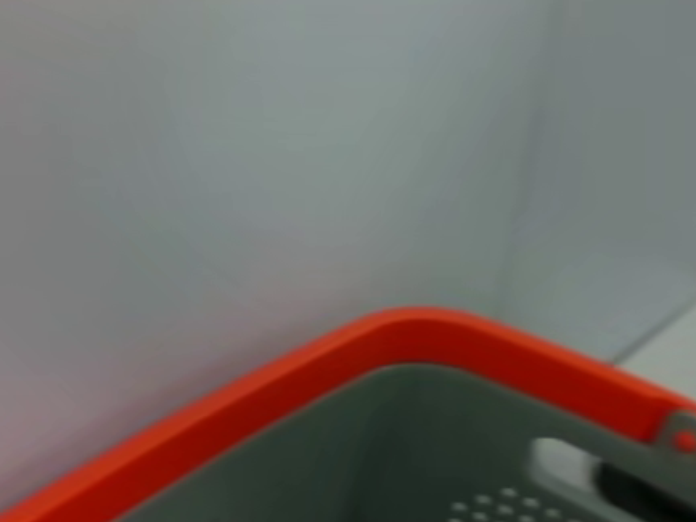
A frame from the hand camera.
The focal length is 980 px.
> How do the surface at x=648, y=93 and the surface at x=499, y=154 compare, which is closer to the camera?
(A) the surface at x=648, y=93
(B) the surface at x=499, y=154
(B)
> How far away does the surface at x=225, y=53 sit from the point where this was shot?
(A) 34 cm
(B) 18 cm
(A)
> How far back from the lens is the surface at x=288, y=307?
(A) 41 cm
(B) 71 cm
(A)
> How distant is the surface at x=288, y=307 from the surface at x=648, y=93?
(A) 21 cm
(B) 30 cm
(B)
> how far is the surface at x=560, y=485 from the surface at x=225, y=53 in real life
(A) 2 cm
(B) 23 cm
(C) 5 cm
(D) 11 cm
(B)
